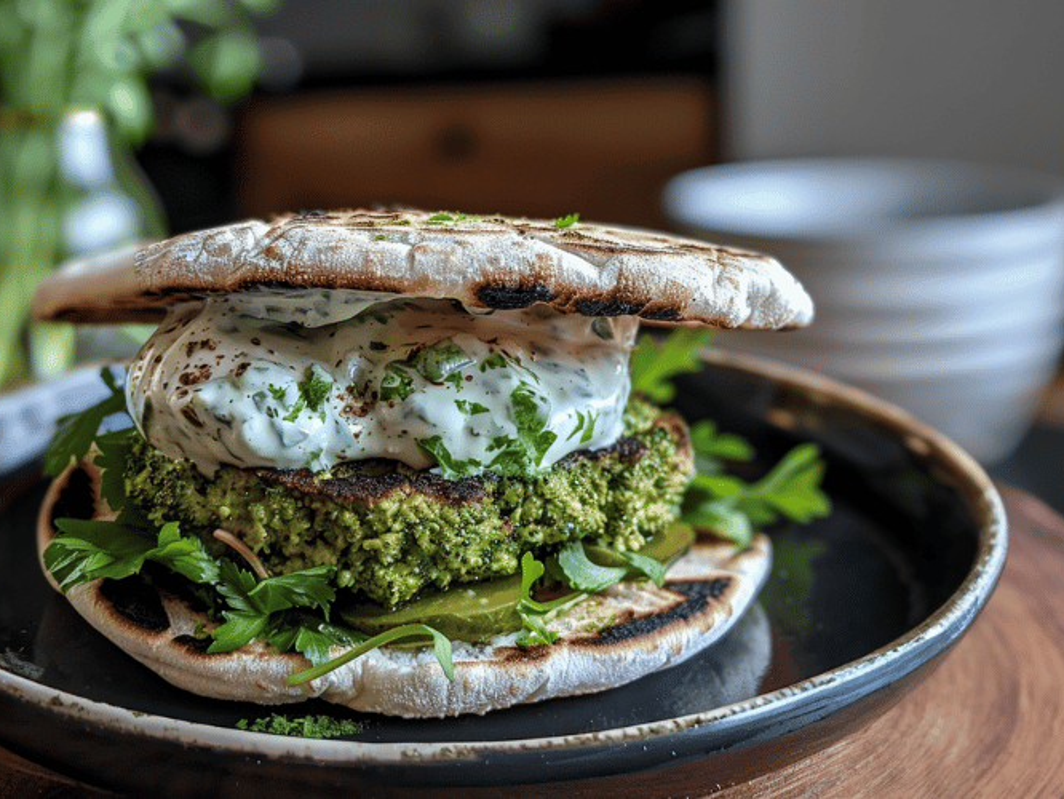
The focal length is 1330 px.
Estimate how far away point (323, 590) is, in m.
0.24
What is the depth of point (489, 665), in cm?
23.3
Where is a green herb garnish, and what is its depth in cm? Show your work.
Pixel: (122, 553)
Edge pixels: (43, 550), (216, 560)
Span in the image = √((216 − 43)² + (560 − 550)²) = 173 px
Real span ≈ 3.3 cm
Depth = focal length × real span / span in the image = 1330 × 3.3 / 173 = 25.4 cm
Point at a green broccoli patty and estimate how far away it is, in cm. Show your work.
Pixel: (428, 512)
Edge pixels: (146, 516), (678, 497)
Span in the image = √((678 − 146)² + (516 − 497)²) = 532 px
Real span ≈ 10.0 cm
Depth = focal length × real span / span in the image = 1330 × 10.0 / 532 = 25.0 cm
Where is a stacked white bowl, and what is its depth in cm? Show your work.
Pixel: (909, 277)
Edge pixels: (673, 181), (1063, 341)
Span in the image = √((1063 − 673)² + (341 − 181)²) = 422 px
Real span ≈ 12.3 cm
Depth = focal length × real span / span in the image = 1330 × 12.3 / 422 = 38.8 cm
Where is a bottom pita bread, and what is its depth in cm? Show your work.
Pixel: (414, 675)
Edge pixels: (107, 636), (753, 598)
Span in the image = √((753 − 107)² + (636 − 598)²) = 647 px
Real span ≈ 11.7 cm
Depth = focal length × real span / span in the image = 1330 × 11.7 / 647 = 24.1 cm
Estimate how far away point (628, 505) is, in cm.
26.4
